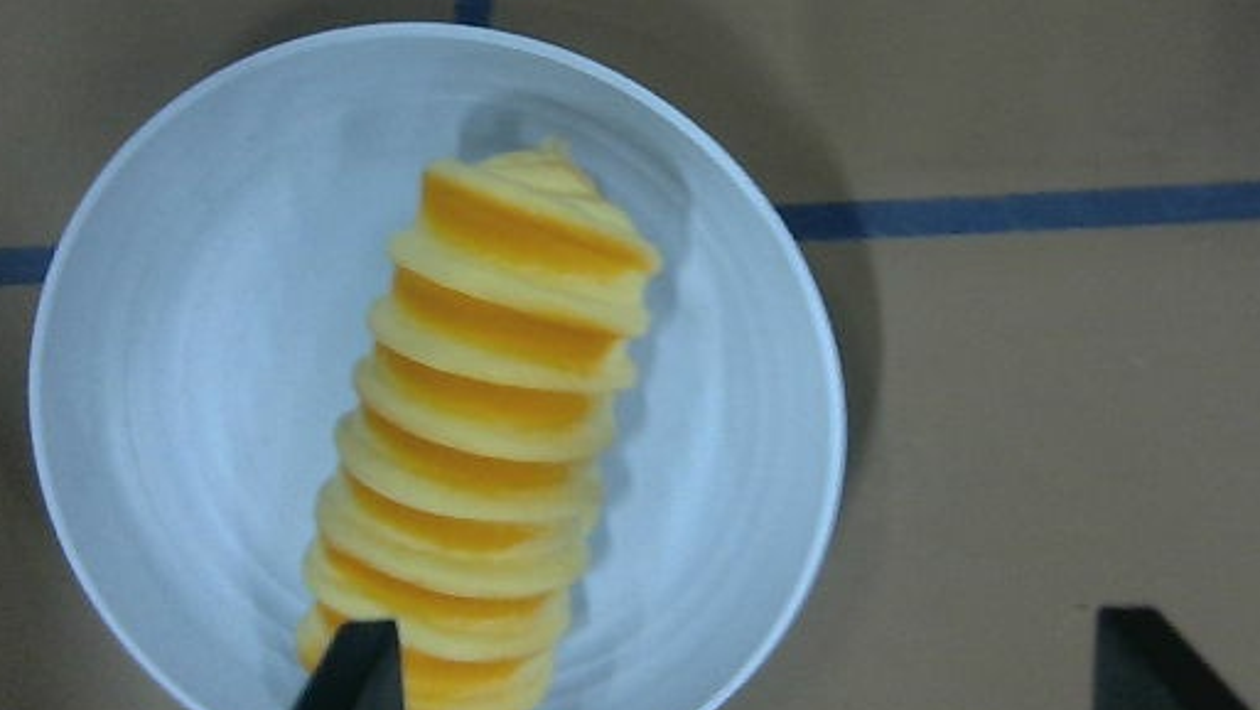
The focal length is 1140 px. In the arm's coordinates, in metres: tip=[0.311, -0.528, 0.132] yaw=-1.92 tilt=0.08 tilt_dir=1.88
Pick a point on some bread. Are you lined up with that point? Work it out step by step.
Bread: at (482, 416)
Going straight down, the gripper lands at: (739, 389)
Error right in the image ≈ -0.057 m
Error up in the image ≈ 0.005 m (measured in the arm's xy plane; from this camera angle, the point appears below the landing spot)
Image right, in the arm's axes = (cos(yaw), sin(yaw)) = (cos(-1.92), sin(-1.92)) = (-0.342, -0.940)
Image up, in the arm's axes = (-sin(yaw), cos(yaw)) = (0.940, -0.342)
Move = error right × image right + error up × image up = -0.057 × (-0.342, -0.940) + 0.005 × (0.940, -0.342) = (0.024, 0.052) m
New position = tip + move = (0.311, -0.528) + (0.024, 0.052) = (0.335, -0.476) m
Length of the move = √(0.024² + 0.052²) = 0.057 m
Lined up (within 0.02 m)? 0.057 ≥ 0.02, so no
